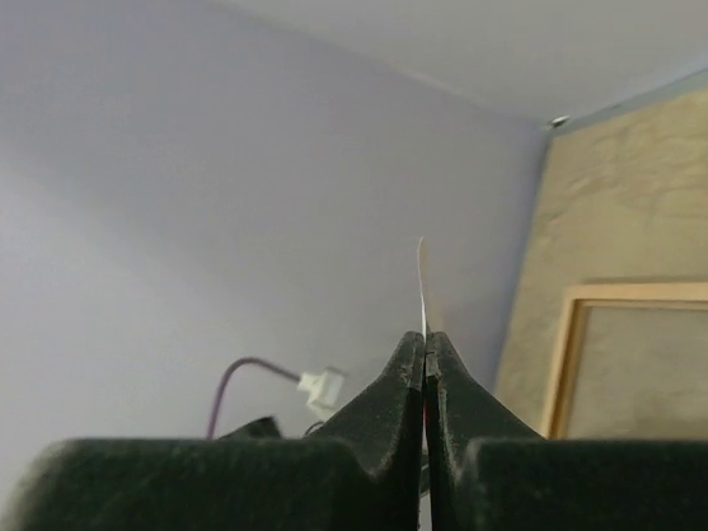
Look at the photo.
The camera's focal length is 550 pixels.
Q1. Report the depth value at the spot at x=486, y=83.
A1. 66 centimeters

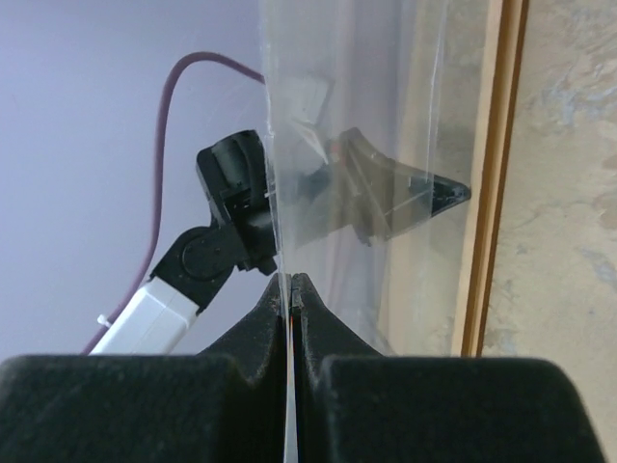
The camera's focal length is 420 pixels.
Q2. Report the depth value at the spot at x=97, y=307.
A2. 54 centimeters

